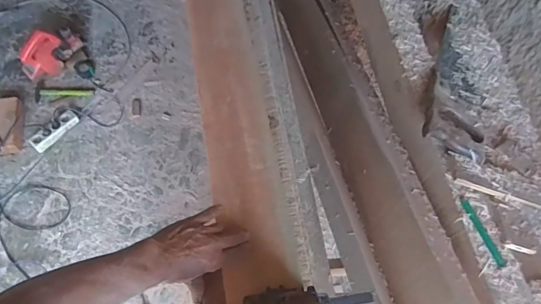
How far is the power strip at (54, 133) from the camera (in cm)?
158.0
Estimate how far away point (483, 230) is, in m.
0.686
